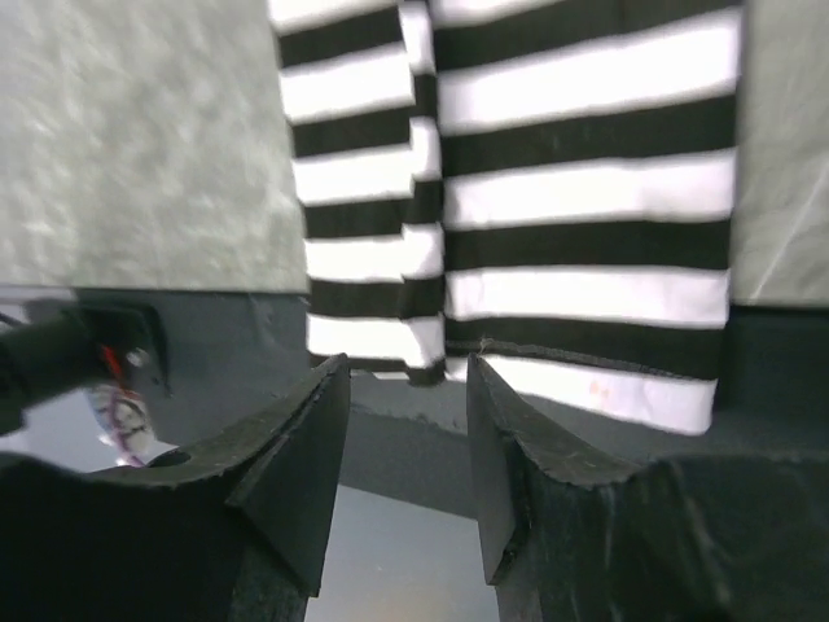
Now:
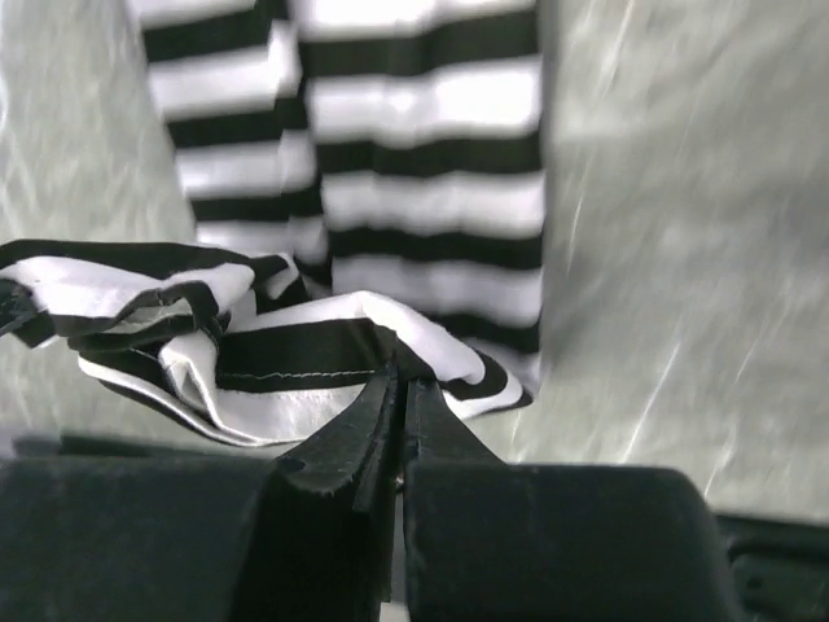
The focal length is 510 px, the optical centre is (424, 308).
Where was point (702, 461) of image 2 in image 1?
out of view
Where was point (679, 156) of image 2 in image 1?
out of view
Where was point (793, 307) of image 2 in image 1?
out of view
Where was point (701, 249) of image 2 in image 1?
out of view
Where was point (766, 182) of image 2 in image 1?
out of view
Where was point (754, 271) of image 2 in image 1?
out of view
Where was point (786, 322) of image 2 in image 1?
out of view
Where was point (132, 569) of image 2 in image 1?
on the gripper
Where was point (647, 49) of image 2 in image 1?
out of view
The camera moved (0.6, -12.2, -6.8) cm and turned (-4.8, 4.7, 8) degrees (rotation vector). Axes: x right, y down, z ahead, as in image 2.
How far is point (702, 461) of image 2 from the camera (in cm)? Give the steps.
In image 1: out of view, so can't triangulate
Estimated depth ~ 21.8 cm
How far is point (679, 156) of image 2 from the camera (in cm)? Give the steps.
In image 1: out of view, so can't triangulate
Estimated depth ~ 17.1 cm
